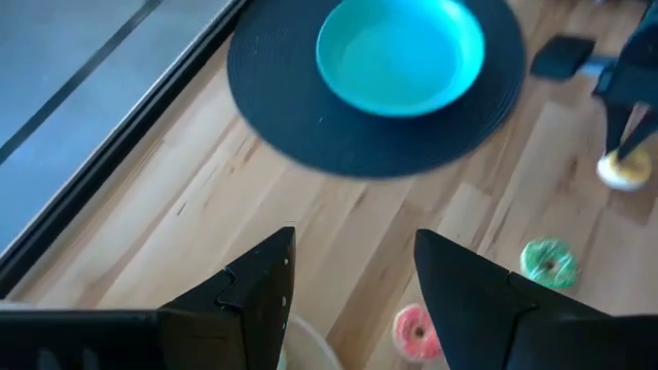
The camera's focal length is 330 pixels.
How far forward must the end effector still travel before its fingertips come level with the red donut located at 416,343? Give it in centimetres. 13.7 cm
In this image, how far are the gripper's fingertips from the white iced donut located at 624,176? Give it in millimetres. 364 mm
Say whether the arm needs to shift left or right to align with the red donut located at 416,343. Right
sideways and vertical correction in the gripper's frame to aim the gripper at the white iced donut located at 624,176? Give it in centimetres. Right 28.5 cm, down 4.7 cm
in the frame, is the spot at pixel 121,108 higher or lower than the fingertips Higher
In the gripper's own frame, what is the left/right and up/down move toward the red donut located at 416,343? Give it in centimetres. Right 6.6 cm, down 18.0 cm
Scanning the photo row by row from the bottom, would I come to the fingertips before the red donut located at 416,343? No
